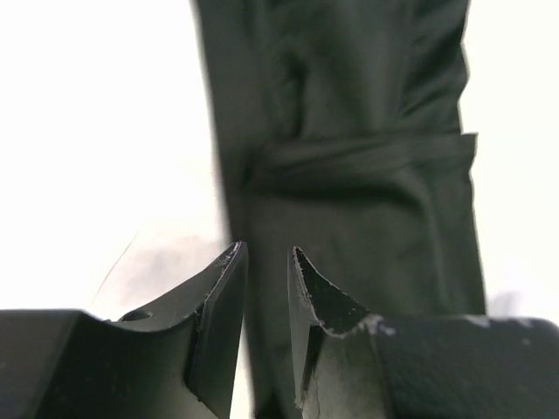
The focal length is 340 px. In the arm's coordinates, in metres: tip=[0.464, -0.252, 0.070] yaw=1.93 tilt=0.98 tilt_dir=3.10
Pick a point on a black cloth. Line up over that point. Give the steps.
Black cloth: pixel (346, 153)
Going straight down, the gripper lands at: (223, 242)
Error right in the picture: about 0.075 m
Error up in the picture: about 0.054 m
Picture right, in the arm's axes = (cos(yaw), sin(yaw)) = (cos(1.93), sin(1.93)) = (-0.352, 0.936)
Picture up, in the arm's axes = (-sin(yaw), cos(yaw)) = (-0.936, -0.352)
Move = error right * picture right + error up * picture up = 0.075 * (-0.352, 0.936) + 0.054 * (-0.936, -0.352) = (-0.077, 0.051) m
New position = tip + move = (0.464, -0.252) + (-0.077, 0.051) = (0.387, -0.201) m
Distance to move = sqrt((-0.077)^2 + 0.051^2) = 0.092 m
Lined up before the move (within 0.02 m)? 0.092 >= 0.02, so no
